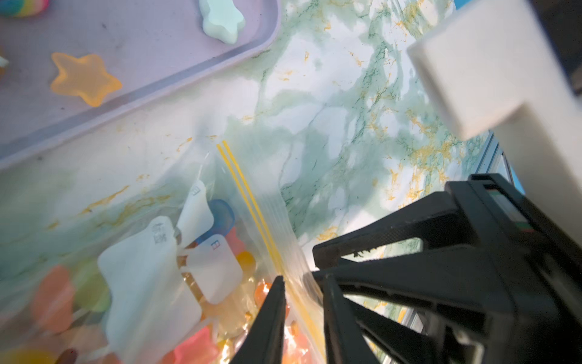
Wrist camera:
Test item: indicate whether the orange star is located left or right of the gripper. Left
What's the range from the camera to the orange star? 86 millimeters
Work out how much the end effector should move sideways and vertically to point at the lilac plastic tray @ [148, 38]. Left: 78 millimeters, up: 98 millimeters
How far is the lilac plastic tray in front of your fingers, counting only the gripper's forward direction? 59 millimeters
